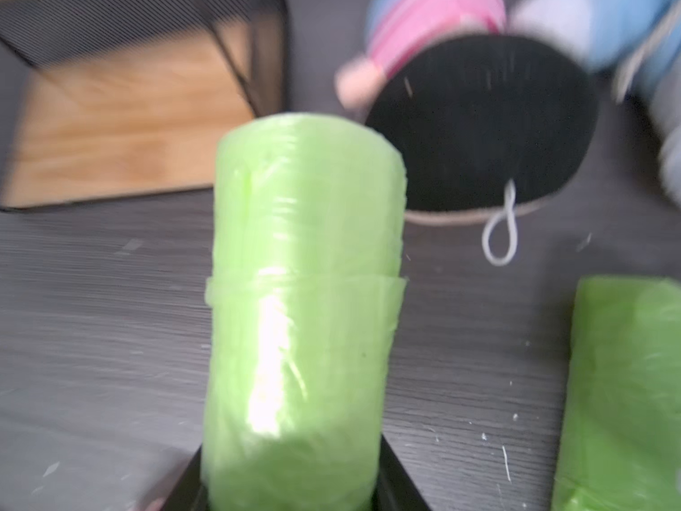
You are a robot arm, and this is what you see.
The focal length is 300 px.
* **additional distance the point at 44,255 beyond the point at 358,407:** 19.1 centimeters
* **less depth (the point at 17,448 vs the point at 342,251):** the point at 342,251
* **the point at 443,158/the lime green roll @ 305,290 farther from lens:** the point at 443,158
* **the point at 199,169 range from camera:** 24.1 centimeters
* **distance from camera to the point at 283,306:** 5.8 centimeters
